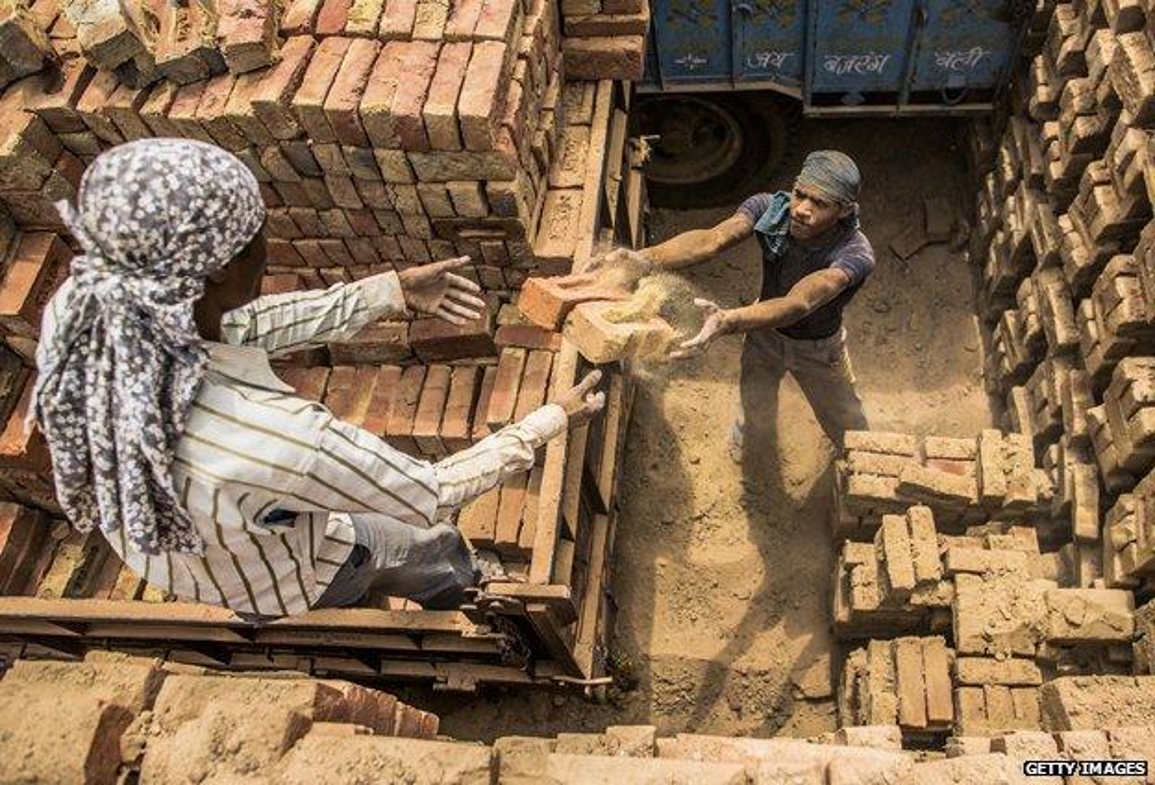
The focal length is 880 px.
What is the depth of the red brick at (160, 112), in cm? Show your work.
Opposite edges: (164, 81), (164, 136)
True size ≈ 23.9 cm
Apparent size = 136 - 81 = 55 px
Depth = focal length · true size / apparent size = 880 · 23.9 / 55 = 382.4 cm
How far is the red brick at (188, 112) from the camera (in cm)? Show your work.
Opposite edges: (200, 81), (200, 140)
True size ≈ 25.5 cm
Apparent size = 140 - 81 = 59 px
Depth = focal length · true size / apparent size = 880 · 25.5 / 59 = 380.3 cm
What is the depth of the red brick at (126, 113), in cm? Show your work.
Opposite edges: (128, 87), (128, 141)
True size ≈ 23.5 cm
Apparent size = 141 - 87 = 54 px
Depth = focal length · true size / apparent size = 880 · 23.5 / 54 = 383.0 cm
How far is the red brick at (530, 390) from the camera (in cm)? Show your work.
Opposite edges: (534, 350), (517, 421)
True size ≈ 35.5 cm
Apparent size = √((534 - 517)² + (421 - 350)²) = 73 px
Depth = focal length · true size / apparent size = 880 · 35.5 / 73 = 427.9 cm
